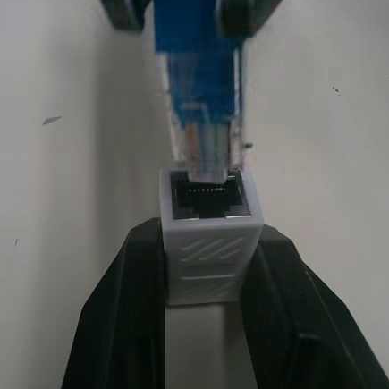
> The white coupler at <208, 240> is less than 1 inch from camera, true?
No.
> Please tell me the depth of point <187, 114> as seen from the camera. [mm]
62
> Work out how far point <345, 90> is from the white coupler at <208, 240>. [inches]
3.5
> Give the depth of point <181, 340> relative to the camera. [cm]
8.7
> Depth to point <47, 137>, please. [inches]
4.8
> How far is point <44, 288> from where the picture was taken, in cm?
9.4
